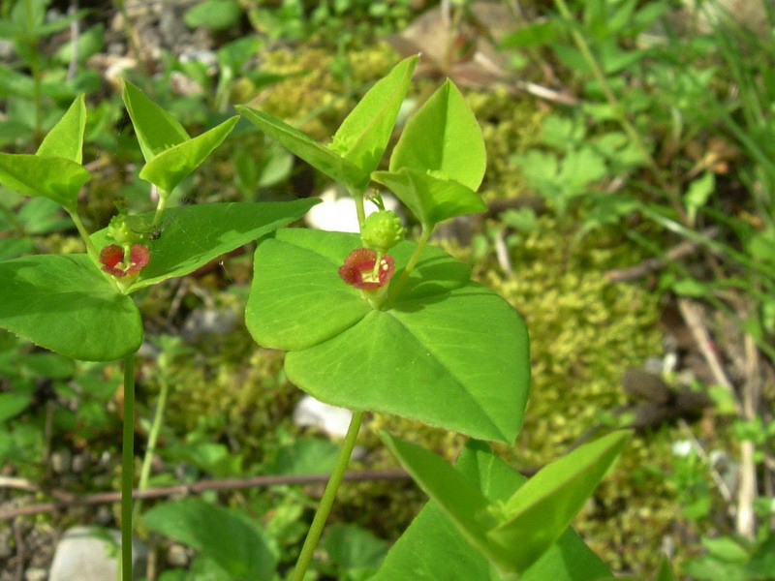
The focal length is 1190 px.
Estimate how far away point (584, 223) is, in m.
0.344
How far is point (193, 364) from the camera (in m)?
0.319
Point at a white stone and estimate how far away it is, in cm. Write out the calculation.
Pixel: (323, 416)
Edges: (294, 410), (349, 425)
Size in pixels = sqrt((349 - 294)^2 + (425 - 410)^2) = 57 px
True size: about 1.5 cm
Distance from the camera = focal length * true size / size in pixels = 1190 * 1.5 / 57 = 31.3 cm
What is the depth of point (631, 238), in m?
0.357
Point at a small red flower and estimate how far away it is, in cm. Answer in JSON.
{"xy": [365, 269], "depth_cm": 18.7}
